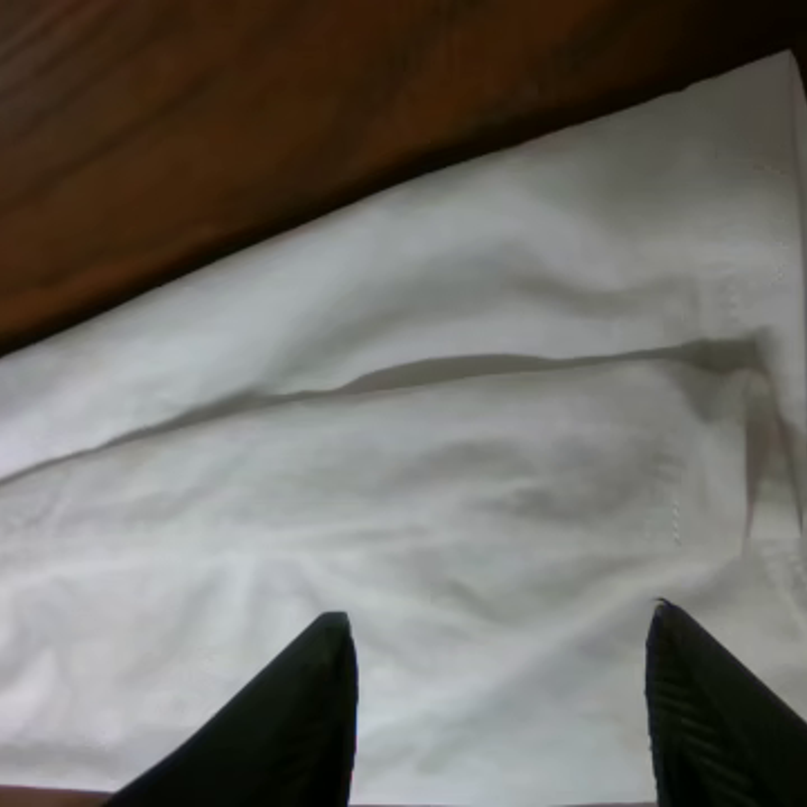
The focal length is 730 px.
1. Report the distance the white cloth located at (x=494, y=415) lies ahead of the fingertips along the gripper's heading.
Looks like 9.5 centimetres.
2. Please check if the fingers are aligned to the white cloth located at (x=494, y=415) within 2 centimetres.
yep
